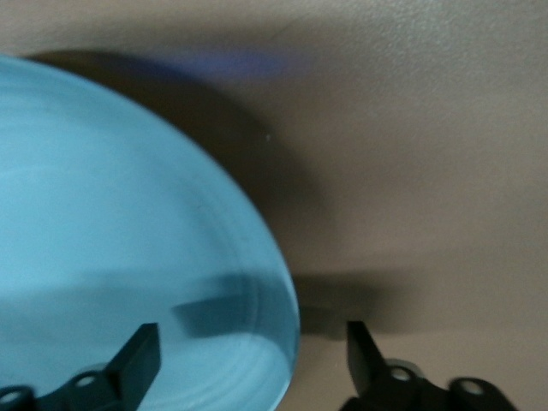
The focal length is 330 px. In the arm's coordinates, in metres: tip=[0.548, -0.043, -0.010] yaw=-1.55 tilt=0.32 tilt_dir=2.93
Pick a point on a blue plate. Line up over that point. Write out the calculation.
Blue plate: pixel (104, 215)
Where the gripper would land: (254, 327)
Error right in the image ~ -0.058 m
Error up in the image ~ 0.064 m
Image right, in the arm's axes = (cos(yaw), sin(yaw)) = (cos(-1.55), sin(-1.55)) = (0.021, -1.000)
Image up, in the arm's axes = (-sin(yaw), cos(yaw)) = (1.000, 0.021)
Move = error right * image right + error up * image up = -0.058 * (0.021, -1.000) + 0.064 * (1.000, 0.021) = (0.063, 0.059) m
New position = tip + move = (0.548, -0.043) + (0.063, 0.059) = (0.611, 0.016) m
Distance to move = sqrt(0.063**2 + 0.059**2) = 0.086 m
Lined up before moving (within 0.02 m)? 0.086 >= 0.02, so no
